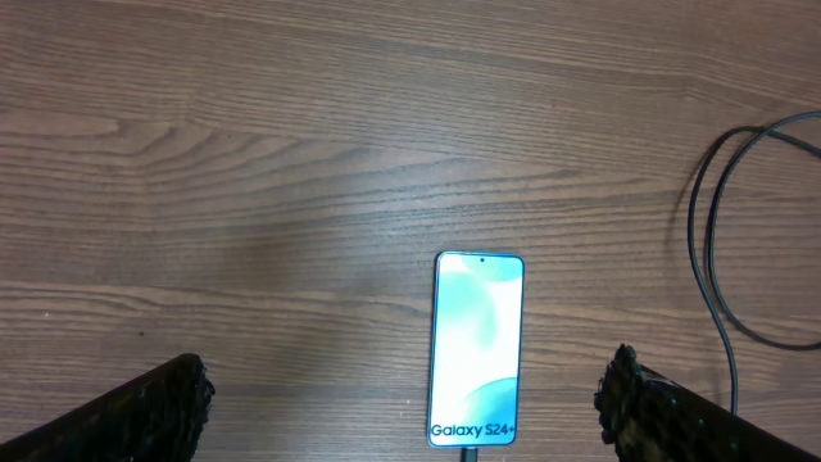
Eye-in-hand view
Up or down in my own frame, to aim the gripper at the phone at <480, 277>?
To aim directly at the phone at <480, 277>, the end effector must shift, in its own frame, down.

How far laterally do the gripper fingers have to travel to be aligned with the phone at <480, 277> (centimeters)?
The arm's lateral step to align the jaws with the phone at <480, 277> is 5.7cm right.

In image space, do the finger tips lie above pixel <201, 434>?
Yes.

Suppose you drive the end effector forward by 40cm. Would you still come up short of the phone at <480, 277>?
No.

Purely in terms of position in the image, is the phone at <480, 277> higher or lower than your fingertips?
The phone at <480, 277> is higher in the image.

